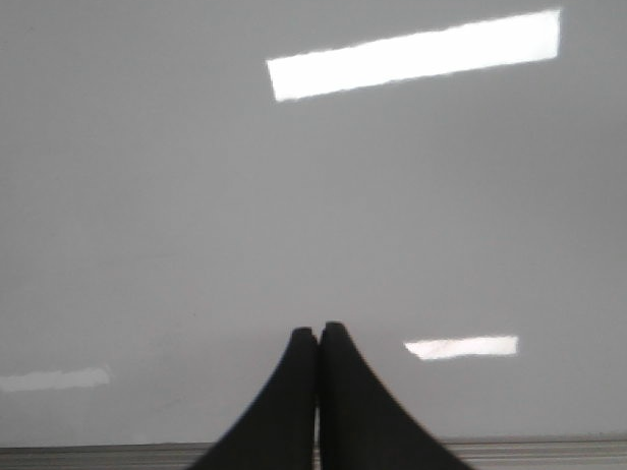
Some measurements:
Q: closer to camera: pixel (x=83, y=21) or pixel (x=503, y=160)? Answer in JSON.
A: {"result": "pixel (x=503, y=160)"}
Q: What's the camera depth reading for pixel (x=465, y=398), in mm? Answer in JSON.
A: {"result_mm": 226}
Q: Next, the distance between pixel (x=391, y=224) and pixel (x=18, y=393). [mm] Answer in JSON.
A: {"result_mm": 205}
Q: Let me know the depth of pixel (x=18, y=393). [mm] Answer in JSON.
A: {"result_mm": 257}
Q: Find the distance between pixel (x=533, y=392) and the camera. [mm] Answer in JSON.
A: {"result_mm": 223}
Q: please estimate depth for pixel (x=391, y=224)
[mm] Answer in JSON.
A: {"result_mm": 242}
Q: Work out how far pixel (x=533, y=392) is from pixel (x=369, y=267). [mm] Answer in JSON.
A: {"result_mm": 91}
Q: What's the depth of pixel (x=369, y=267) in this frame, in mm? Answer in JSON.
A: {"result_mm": 241}
